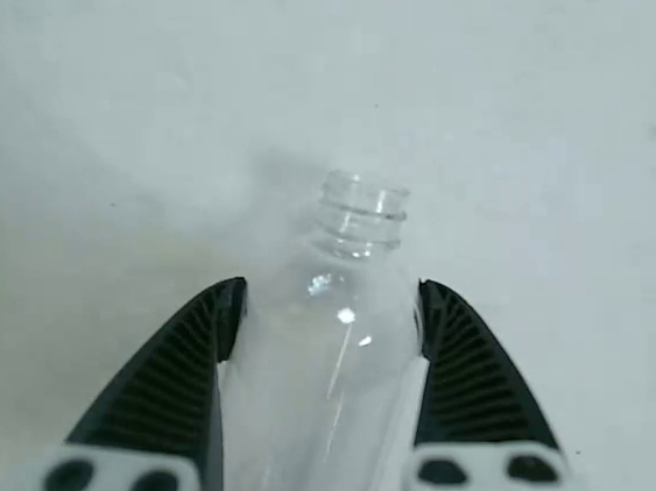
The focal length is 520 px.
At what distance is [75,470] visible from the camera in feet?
0.24

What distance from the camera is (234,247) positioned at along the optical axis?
13.4 centimetres

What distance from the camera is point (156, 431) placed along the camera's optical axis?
0.279ft

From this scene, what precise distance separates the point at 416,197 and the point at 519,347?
0.06m

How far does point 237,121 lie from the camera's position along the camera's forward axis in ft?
0.42

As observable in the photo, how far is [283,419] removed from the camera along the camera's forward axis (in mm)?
147

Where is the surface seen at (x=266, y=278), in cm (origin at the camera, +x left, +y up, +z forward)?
(1.6, -0.9, 13.7)

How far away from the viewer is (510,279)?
0.484 ft

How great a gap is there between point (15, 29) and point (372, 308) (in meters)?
0.11

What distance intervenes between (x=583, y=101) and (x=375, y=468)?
0.12 m

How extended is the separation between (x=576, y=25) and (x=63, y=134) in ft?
0.43

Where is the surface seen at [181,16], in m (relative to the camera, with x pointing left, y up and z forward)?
(0.034, 0.053, 0.122)

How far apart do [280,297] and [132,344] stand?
3.9 centimetres

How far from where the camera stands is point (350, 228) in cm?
13.7

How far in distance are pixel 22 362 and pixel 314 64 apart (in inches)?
4.03

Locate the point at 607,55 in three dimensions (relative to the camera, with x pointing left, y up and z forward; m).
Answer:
(-0.075, 0.051, 0.140)

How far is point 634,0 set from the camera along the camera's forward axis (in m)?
0.14

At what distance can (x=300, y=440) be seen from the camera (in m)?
0.15
